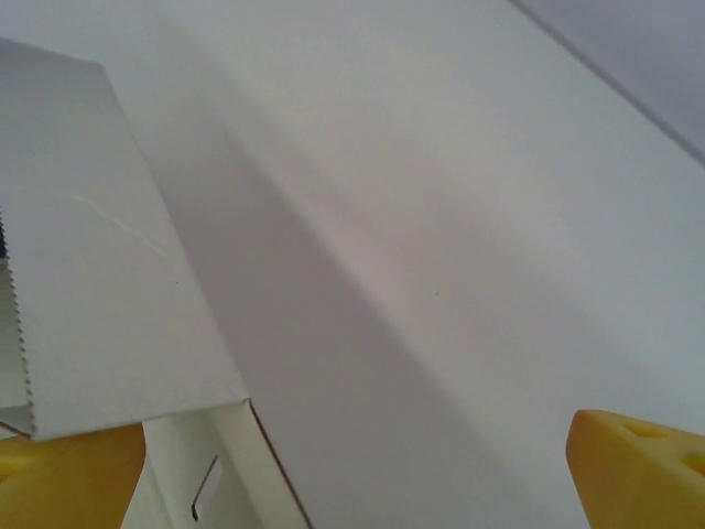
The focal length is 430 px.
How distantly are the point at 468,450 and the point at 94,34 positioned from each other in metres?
0.39

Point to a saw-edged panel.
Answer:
(99,277)

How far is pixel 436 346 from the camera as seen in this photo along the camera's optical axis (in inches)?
10.48

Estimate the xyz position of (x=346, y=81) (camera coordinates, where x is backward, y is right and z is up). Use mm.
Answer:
(-352, -7, 150)

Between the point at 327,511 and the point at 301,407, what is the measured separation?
0.05 meters

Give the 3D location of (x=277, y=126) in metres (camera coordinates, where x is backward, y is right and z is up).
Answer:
(-0.316, -0.057, 0.102)

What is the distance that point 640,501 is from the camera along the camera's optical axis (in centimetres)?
7.2

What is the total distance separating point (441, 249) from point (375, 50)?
0.20m

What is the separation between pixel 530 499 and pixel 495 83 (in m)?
0.34

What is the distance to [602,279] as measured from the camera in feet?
1.04

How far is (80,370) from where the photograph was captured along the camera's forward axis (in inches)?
3.15

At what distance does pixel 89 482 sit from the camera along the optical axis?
7.6 centimetres

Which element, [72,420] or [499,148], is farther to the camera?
[499,148]

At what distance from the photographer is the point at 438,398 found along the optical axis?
252 millimetres

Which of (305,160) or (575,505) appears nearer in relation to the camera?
(575,505)

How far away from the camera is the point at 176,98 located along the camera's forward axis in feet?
1.01

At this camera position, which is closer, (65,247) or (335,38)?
(65,247)

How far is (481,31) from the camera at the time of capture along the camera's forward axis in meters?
0.42
